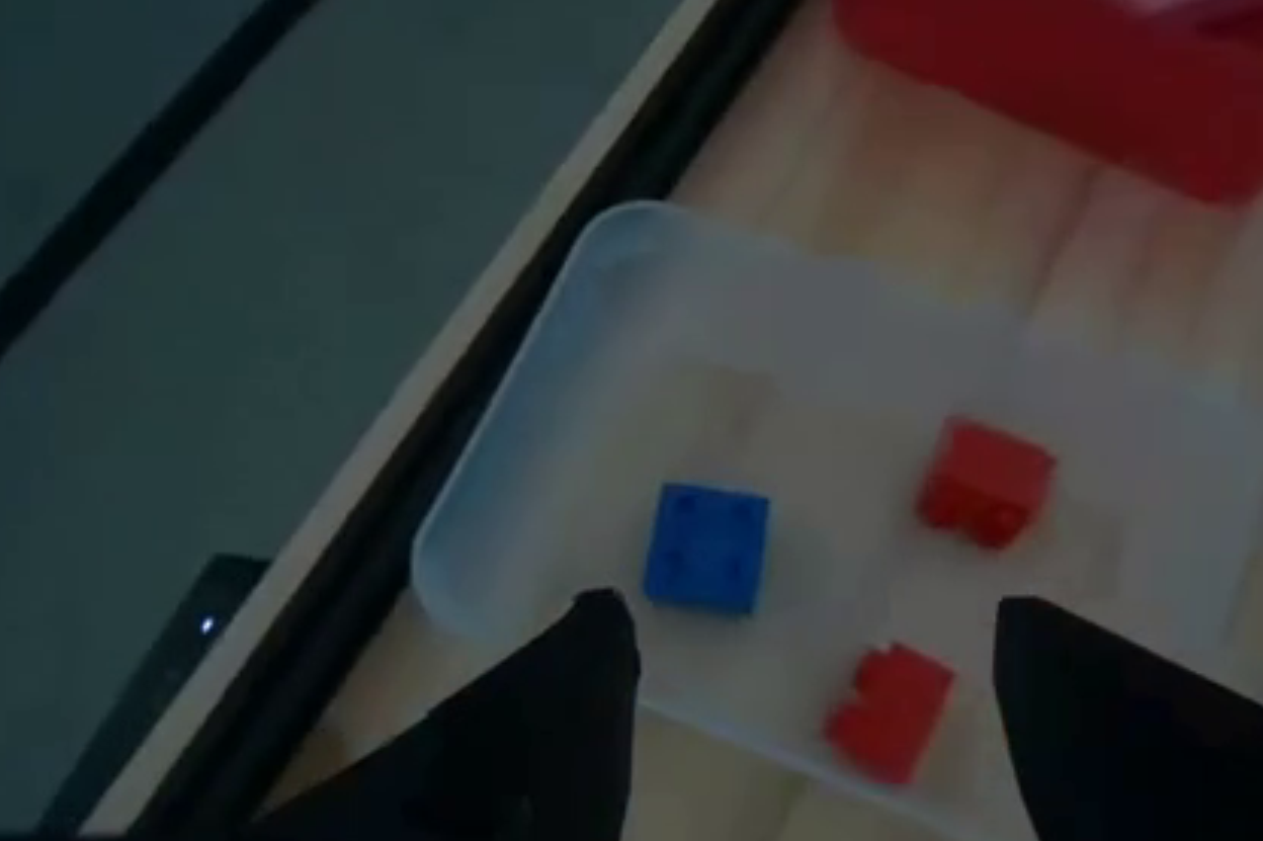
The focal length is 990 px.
Operator: Would you say the blue block near [708, 541] is narrower than 7 centimetres?
A. No
B. Yes
Robot: B.
Operator: Relative to the blue block near [708, 541], how far left/right, up/down and forward/back is the bin near [557, 377], using the camera's directions?
A. left 4 centimetres; up 5 centimetres; back 1 centimetre
B. right 4 centimetres; up 5 centimetres; back 1 centimetre
C. left 4 centimetres; down 5 centimetres; back 1 centimetre
D. right 4 centimetres; down 5 centimetres; back 1 centimetre
Robot: A.
